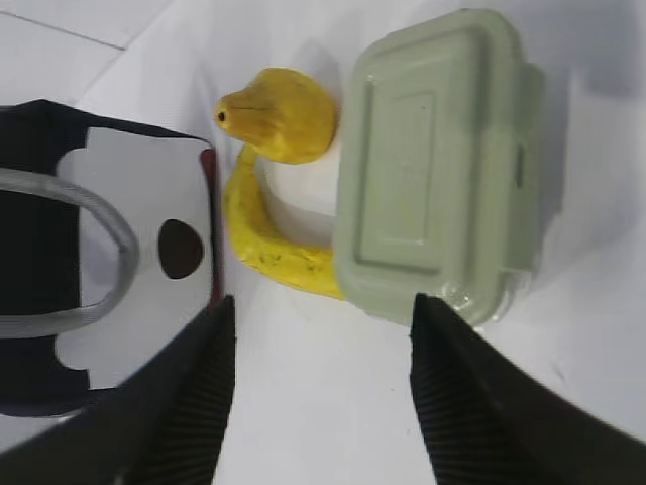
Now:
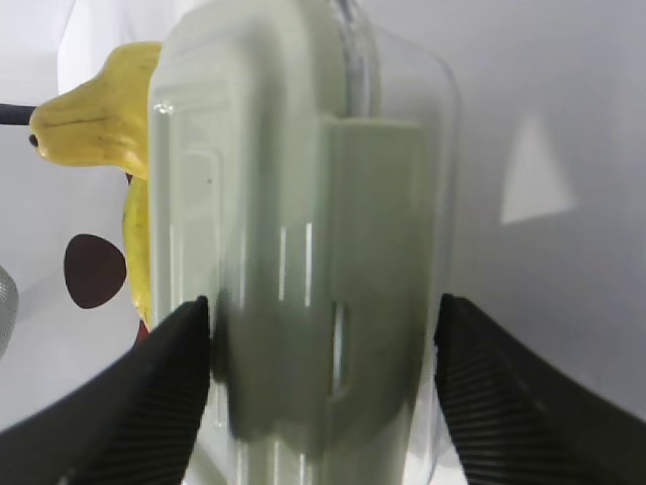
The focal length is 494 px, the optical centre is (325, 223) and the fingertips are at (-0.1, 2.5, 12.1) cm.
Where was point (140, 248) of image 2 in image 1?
[246, 218]
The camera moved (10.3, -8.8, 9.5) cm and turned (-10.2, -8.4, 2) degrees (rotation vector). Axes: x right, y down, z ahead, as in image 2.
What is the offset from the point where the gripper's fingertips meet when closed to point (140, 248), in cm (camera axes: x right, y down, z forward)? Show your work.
Same point in image 1: (246, 218)
Lens distortion: small
With the camera's turn undone = (246, 218) rotated by (10.2, 8.4, -2) degrees = (317, 131)
Parallax in x = 317 - 140 = 177 px
Pixels from centre = 317 - 325 = -8 px
Depth = (focal length · move right - pixels from centre · move ahead) / parallax = (494 · 10.3 - (-8) · 9.5) / 177 = (5088.2 - (-76)) / 177 = 5164.2 / 177 = 29.2 cm
Right of the camera ≈ -10.8 cm
Down from the camera ≈ 1.4 cm
From the fingertips = (right, down, depth) - fingertips = (-10.8, 1.4, 29.2) - (-0.1, 2.5, 12.1) = (-10.7, -1.1, 17.1) cm
Between the fingers? no
